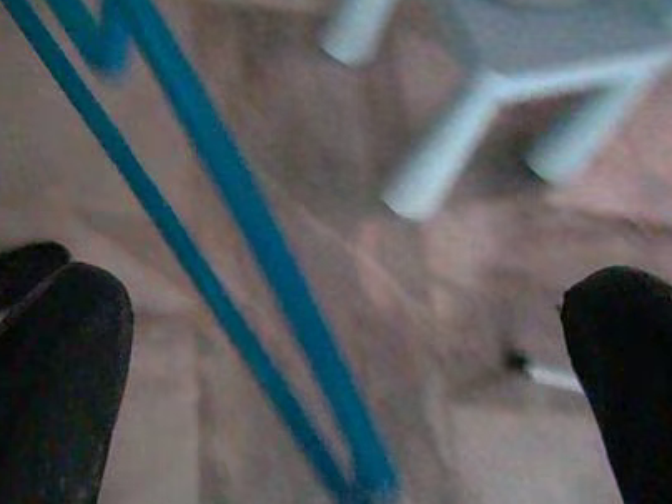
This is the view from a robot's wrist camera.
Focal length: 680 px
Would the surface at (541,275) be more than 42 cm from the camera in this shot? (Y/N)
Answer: Y
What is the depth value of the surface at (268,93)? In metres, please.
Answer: The depth is 0.958 m.
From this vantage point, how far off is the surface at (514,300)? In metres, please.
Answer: 0.942 m or so.
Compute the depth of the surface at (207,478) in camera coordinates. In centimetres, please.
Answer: 75.6 cm from the camera.
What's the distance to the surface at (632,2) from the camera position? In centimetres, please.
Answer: It's 84.1 cm away.
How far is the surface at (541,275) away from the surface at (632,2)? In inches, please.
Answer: Estimated: 14.5 in.
